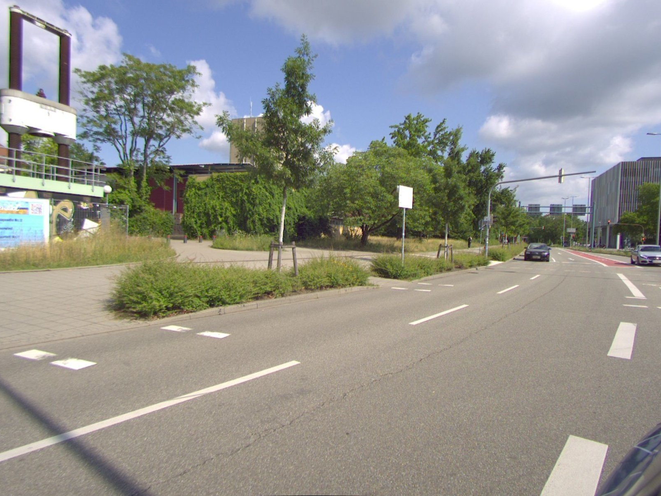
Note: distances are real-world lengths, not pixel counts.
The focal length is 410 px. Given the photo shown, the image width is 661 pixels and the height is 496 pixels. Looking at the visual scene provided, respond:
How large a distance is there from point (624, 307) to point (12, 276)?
14588 millimetres

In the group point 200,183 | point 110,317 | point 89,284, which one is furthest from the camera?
point 200,183

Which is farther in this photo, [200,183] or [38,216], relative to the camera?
[200,183]

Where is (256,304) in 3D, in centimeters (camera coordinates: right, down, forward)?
(-153, 113, 847)

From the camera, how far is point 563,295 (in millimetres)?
11707

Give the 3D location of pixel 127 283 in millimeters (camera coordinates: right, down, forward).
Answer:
(-3717, 624, 7412)

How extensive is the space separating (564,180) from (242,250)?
20.2 m

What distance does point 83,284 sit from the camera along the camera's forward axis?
9381 millimetres

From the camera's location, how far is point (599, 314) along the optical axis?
28.9ft

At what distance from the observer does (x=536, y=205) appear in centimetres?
6958

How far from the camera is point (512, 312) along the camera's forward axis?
8.69 m

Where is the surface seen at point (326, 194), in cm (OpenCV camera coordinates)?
(-25, -368, 2936)

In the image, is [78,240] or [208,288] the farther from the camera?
[78,240]

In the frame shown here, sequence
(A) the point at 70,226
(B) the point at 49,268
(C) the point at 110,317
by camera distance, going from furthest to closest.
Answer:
(A) the point at 70,226, (B) the point at 49,268, (C) the point at 110,317

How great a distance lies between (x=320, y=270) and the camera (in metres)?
10.8

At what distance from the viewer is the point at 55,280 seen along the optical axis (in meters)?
9.73

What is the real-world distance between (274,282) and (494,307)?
4.95m

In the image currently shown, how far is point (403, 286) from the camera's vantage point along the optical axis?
42.6 feet

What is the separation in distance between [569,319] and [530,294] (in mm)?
3927

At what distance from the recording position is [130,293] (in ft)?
24.5

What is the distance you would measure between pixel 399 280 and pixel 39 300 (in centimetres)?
1043

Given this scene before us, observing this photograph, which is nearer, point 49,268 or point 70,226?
point 49,268

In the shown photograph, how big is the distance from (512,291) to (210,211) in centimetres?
2831
